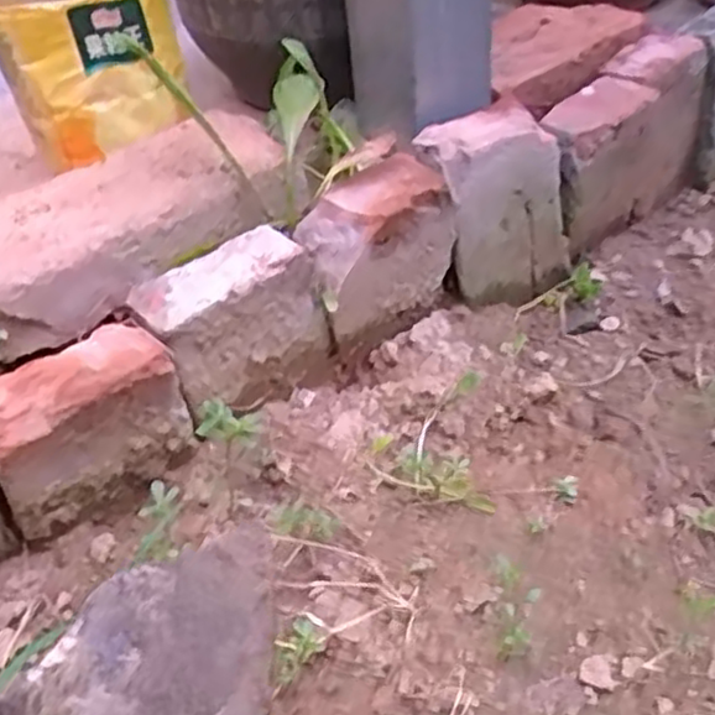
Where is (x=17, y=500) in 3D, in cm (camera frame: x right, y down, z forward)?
(-19.4, 8.1, 49.6)

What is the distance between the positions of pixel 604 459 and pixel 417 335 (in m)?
0.162

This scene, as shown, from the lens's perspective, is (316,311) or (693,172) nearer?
(316,311)

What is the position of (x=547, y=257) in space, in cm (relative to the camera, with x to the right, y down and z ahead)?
(15.4, -8.1, 69.4)

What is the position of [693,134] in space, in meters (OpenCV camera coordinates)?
(0.316, -0.210, 0.803)

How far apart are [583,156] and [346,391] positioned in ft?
0.844

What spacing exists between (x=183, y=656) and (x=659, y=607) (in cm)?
30.5

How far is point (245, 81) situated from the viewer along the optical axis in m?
0.803

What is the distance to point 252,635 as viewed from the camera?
26.6cm

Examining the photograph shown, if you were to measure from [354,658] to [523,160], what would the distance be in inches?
14.28

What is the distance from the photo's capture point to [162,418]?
527mm

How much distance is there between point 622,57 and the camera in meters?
0.729

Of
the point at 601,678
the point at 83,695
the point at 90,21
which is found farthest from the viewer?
the point at 90,21

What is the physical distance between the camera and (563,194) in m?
0.678

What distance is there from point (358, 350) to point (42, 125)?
29.0 cm

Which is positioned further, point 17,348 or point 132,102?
point 132,102

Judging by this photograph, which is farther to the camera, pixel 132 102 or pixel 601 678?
pixel 132 102

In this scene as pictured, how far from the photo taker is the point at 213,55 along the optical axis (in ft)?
2.638

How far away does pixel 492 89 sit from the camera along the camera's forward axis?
66.9 centimetres

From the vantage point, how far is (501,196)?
0.621 meters

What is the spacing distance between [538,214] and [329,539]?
1.033 ft

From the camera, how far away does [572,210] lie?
70.1cm

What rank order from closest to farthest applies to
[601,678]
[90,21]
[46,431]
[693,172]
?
[601,678] < [46,431] < [90,21] < [693,172]
